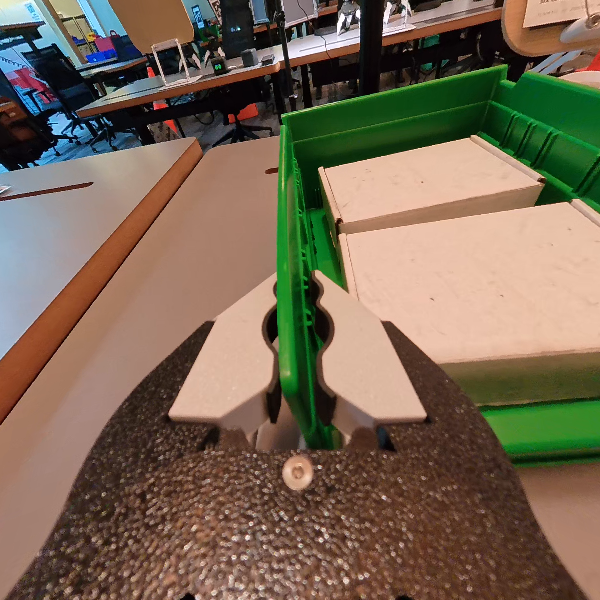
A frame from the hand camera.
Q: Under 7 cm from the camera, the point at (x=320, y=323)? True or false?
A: False.
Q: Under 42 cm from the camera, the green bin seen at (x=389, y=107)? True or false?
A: True.
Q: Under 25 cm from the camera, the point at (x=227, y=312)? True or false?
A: True.
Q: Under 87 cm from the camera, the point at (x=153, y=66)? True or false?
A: False.
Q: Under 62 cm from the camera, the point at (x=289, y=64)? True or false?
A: False.
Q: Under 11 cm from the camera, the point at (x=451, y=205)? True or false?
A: False.
